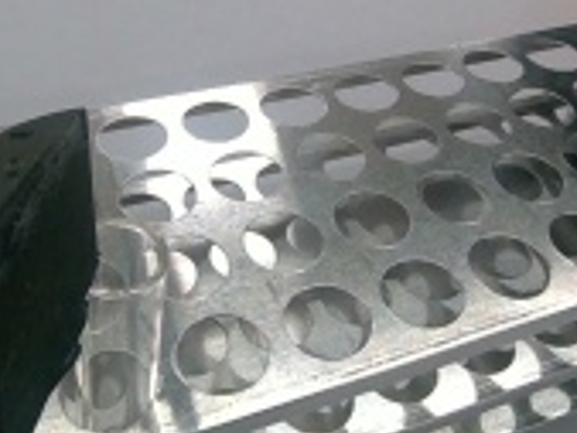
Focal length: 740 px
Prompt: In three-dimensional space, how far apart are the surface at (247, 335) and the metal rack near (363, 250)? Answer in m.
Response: approximately 0.035 meters

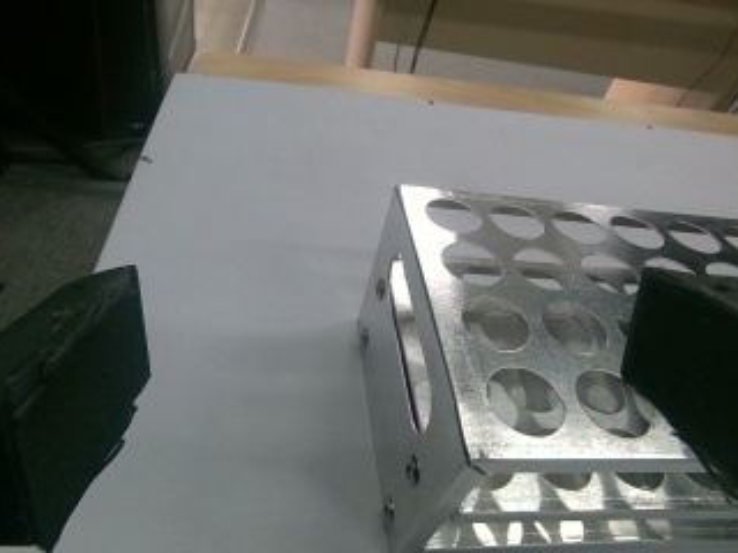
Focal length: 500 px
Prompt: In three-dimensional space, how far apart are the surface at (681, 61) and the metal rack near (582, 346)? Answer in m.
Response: approximately 1.720 meters

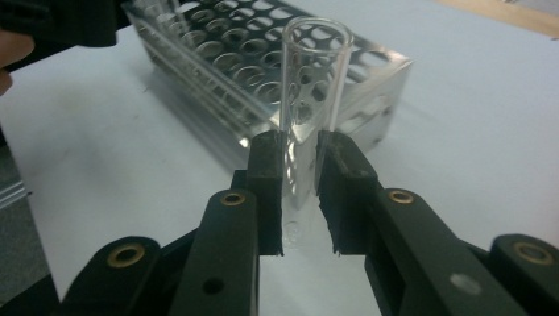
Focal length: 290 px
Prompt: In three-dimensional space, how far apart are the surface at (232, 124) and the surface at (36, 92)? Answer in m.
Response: approximately 0.249 meters

